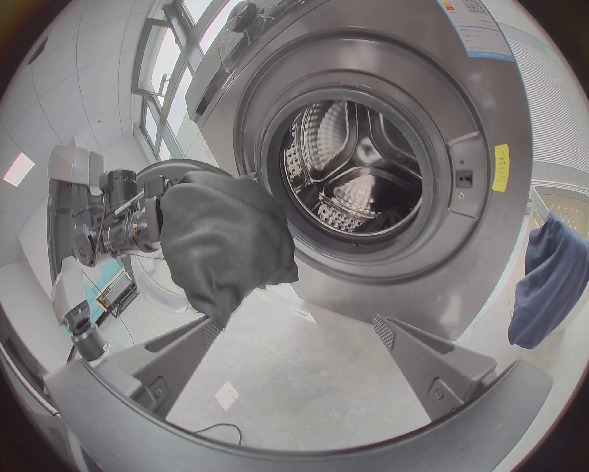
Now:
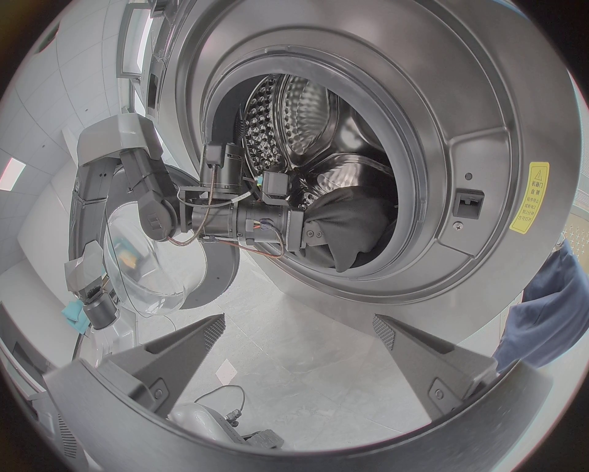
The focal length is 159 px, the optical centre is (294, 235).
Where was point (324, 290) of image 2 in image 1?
[354, 281]
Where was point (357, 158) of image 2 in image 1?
[372, 170]
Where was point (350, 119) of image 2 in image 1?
[366, 139]
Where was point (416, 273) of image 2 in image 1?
[437, 240]
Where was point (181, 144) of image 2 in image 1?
[227, 148]
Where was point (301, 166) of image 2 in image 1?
[320, 180]
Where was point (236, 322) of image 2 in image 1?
[252, 332]
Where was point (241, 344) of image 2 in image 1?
[260, 353]
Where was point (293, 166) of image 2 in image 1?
[312, 180]
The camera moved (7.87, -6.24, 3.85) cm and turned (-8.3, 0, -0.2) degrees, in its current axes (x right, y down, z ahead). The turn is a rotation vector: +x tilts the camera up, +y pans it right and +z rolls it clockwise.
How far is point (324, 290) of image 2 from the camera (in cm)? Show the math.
Same point in image 1: (354, 281)
Lens distortion: small
With the camera's turn undone = (354, 281) rotated by (8.3, 0, 0.2) degrees = (352, 257)
Disparity in y = 257 - 290 = -33 px
Pixels from centre = 257 - 235 = 22 px
Depth = (focal length · move down - pixels from centre · move ahead) / disparity = (159 · (-6.24) - 22 · 3.85) / (-33) = (-992.16 - 84.7) / (-33) = -1076.86 / (-33) = 32.6 cm
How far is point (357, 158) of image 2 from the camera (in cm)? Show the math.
Same point in image 1: (372, 170)
Lens distortion: too large to triangulate
Depth by eye ≈ 37.4 cm
